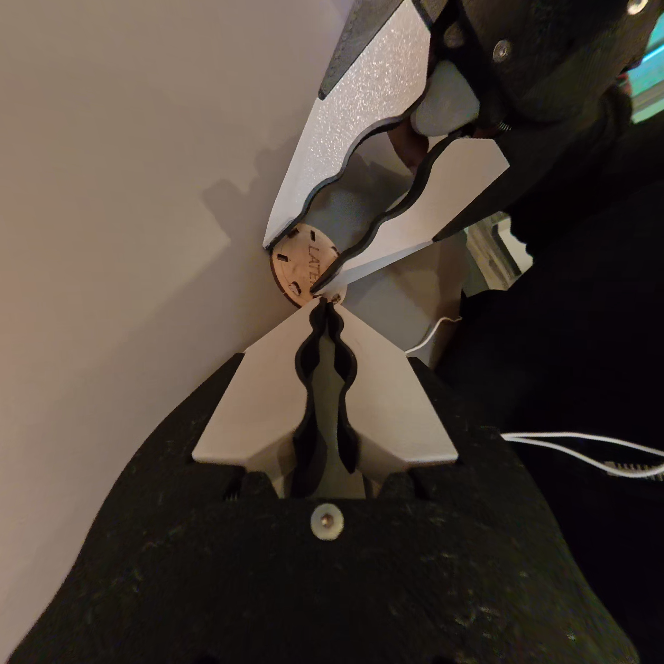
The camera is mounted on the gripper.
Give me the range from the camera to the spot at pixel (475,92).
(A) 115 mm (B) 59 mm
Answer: (A)
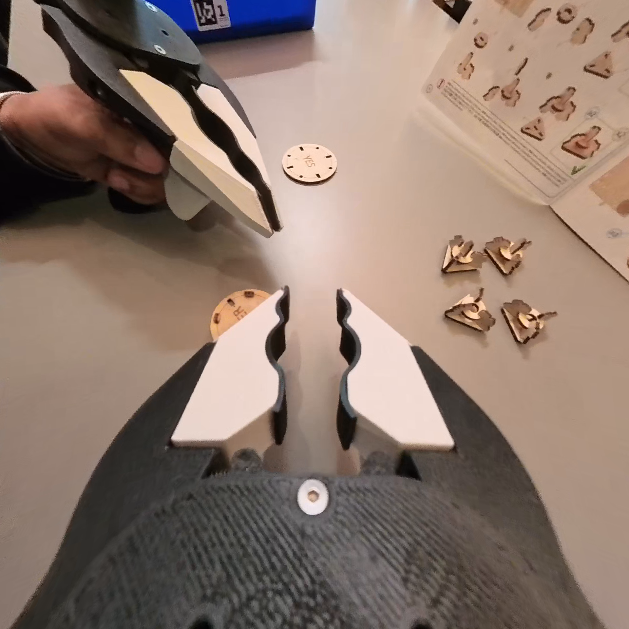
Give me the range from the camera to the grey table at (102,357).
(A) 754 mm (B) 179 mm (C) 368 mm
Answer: (B)
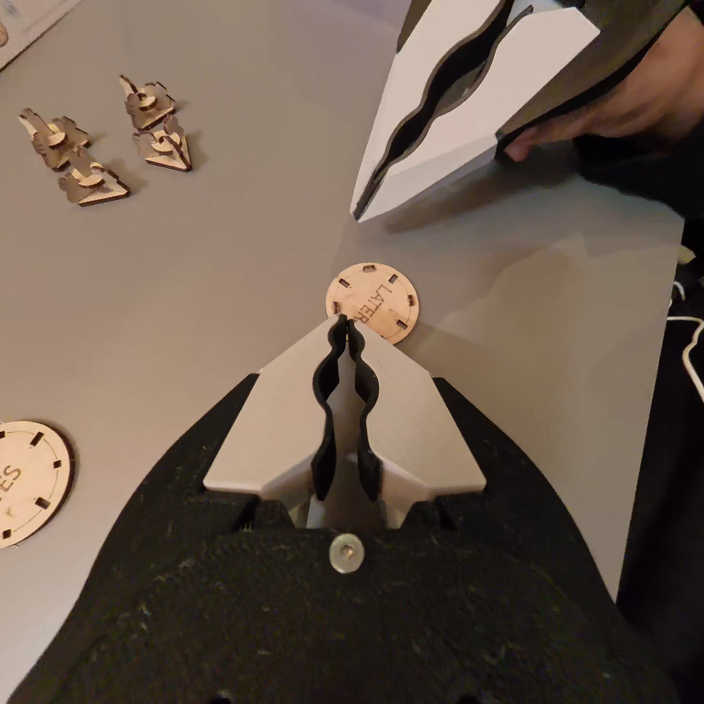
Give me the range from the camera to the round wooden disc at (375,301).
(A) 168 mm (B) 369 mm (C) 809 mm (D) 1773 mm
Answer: (A)
